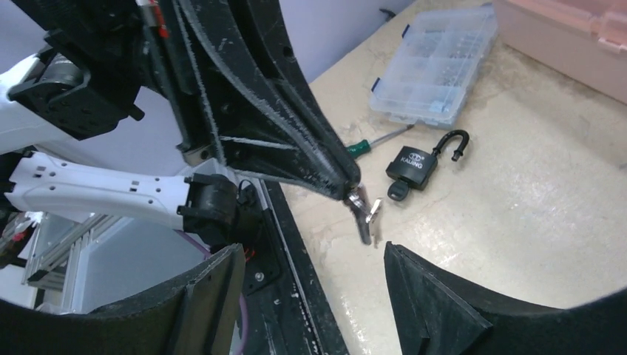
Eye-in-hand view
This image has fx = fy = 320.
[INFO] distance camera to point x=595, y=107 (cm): 37.9
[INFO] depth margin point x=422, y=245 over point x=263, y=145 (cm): 22.1
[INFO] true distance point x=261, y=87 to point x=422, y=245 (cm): 32.1
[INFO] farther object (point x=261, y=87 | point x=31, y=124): point x=31, y=124
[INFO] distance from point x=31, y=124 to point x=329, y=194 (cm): 27.2
